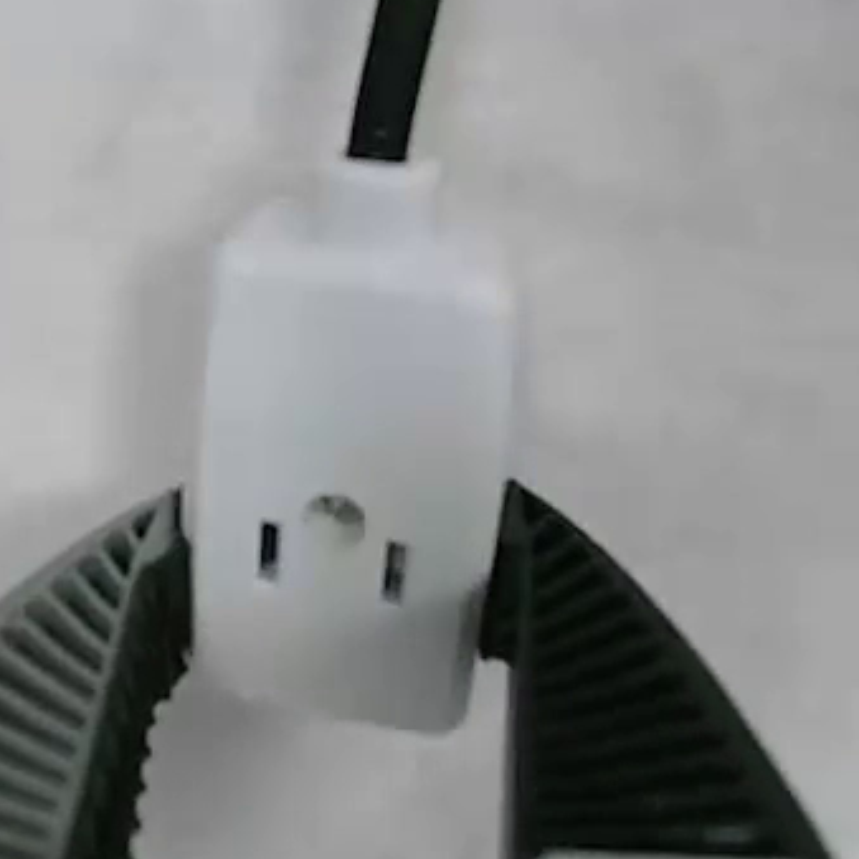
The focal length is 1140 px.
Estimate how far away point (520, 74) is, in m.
0.111
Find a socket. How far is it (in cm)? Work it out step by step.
Position in the image: (340, 454)
Edges: (320, 716), (387, 163)
Span in pixels = sqrt((387 - 320)**2 + (716 - 163)**2) = 557 px
Real span ~ 5.6 cm
Depth = focal length * real span / span in pixels = 1140 * 5.6 / 557 = 11.5 cm
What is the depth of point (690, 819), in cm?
8.3
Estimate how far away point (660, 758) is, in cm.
8.8
